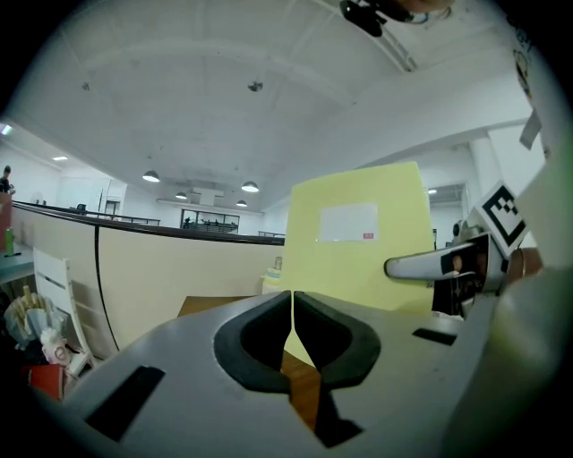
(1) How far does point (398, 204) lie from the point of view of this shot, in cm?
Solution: 15.4cm from the camera.
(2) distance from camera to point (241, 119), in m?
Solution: Depth: 2.404m.
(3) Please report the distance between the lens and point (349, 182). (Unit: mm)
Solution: Approximately 209mm.
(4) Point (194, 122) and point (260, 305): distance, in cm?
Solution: I get 390.8cm.
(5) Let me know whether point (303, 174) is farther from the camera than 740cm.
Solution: No.
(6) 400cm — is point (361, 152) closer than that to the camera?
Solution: Yes.
